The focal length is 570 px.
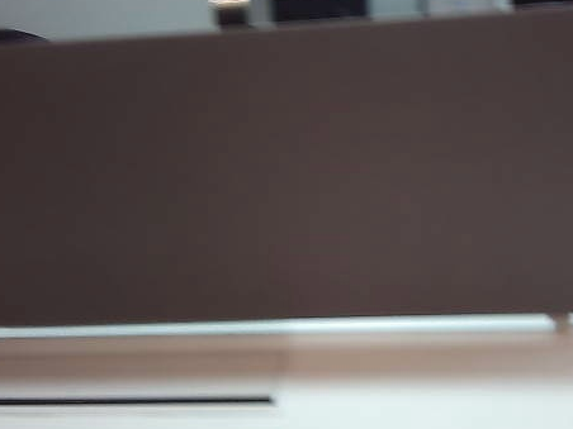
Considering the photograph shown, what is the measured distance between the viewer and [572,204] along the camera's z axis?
22.85 inches

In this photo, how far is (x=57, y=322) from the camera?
2.345 feet

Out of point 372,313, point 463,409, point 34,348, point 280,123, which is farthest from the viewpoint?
point 34,348

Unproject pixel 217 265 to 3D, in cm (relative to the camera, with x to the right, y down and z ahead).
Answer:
(-7.8, 5.8, 65.7)

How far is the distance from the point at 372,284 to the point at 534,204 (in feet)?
0.627

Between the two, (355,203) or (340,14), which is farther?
(340,14)

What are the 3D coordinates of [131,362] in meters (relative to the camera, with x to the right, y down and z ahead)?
(-0.178, 0.171, 0.668)

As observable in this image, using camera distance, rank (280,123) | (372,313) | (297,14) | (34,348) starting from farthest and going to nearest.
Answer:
(297,14), (34,348), (372,313), (280,123)

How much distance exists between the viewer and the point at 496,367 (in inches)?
23.36

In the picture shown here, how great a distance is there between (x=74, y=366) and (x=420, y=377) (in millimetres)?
391

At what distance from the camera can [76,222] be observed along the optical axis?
65.8 cm

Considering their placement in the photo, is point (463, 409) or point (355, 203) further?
point (355, 203)

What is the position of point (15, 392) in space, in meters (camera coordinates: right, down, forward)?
(-0.288, 0.191, 0.625)

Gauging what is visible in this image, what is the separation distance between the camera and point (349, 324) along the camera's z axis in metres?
0.706

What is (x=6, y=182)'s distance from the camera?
2.130 feet

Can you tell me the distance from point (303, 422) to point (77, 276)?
0.324 metres

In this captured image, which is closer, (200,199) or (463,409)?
(463,409)

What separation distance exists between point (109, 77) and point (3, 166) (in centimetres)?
16.2

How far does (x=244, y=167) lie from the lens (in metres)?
0.609

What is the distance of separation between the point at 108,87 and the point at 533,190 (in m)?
0.442

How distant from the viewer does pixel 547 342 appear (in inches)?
25.02

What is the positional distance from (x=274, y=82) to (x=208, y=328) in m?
0.329

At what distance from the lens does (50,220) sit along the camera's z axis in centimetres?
66.1
